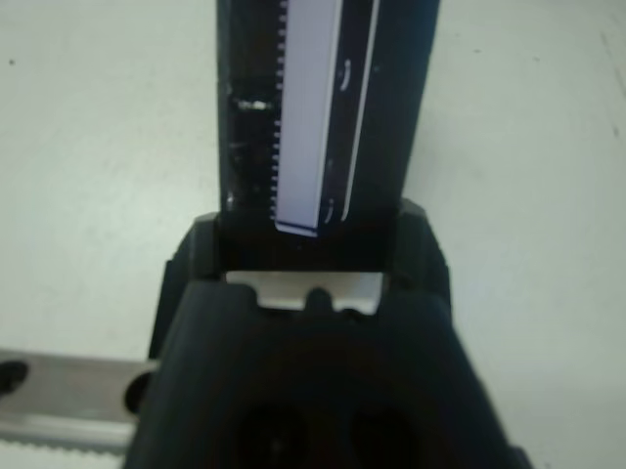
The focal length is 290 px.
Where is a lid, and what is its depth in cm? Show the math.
Location: (323, 118)
Edge pixels: (219, 128), (415, 128)
Size in the image = 415 - 219 = 196 px
Physical size ≈ 6.0 cm
Distance = focal length * physical size / size in the image = 290 * 6.0 / 196 = 8.9 cm
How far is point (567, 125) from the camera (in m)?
0.156
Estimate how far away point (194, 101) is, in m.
0.141
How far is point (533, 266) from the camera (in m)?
0.136
